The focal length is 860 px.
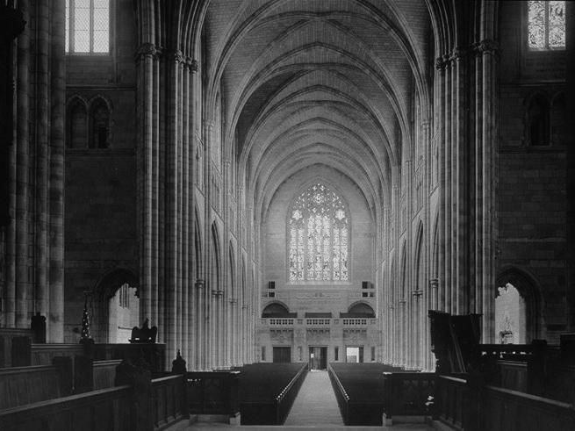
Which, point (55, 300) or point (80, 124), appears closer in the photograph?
point (55, 300)

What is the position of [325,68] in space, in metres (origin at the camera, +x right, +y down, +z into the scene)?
(1.94, -7.54, 43.99)

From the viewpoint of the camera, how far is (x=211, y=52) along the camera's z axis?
113ft

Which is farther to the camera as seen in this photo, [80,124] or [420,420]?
[80,124]

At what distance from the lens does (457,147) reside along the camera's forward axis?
26489mm

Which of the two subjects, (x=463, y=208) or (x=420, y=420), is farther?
(x=463, y=208)

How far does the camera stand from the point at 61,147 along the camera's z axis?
15.8 m

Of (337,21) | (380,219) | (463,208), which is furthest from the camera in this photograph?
(380,219)

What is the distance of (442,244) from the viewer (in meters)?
28.2

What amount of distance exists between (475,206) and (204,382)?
11876mm

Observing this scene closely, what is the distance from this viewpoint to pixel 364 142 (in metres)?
53.6

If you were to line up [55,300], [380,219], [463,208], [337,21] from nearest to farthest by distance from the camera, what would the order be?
1. [55,300]
2. [463,208]
3. [337,21]
4. [380,219]

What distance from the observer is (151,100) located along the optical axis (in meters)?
26.5

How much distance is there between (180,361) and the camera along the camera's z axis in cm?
1679

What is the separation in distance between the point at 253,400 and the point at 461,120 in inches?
478

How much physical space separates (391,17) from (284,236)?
3101 cm

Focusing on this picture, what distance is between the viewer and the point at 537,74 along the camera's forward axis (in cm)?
2741

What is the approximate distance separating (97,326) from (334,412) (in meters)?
8.63

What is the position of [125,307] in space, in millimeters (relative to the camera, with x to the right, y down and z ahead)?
(-7128, 4068, 37818)

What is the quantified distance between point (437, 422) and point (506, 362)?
5.65 ft

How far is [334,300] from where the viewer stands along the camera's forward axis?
63.0 m

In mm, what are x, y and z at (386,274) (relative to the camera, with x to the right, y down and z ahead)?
(6413, 3802, 55312)

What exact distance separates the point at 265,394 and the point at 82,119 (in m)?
11.7
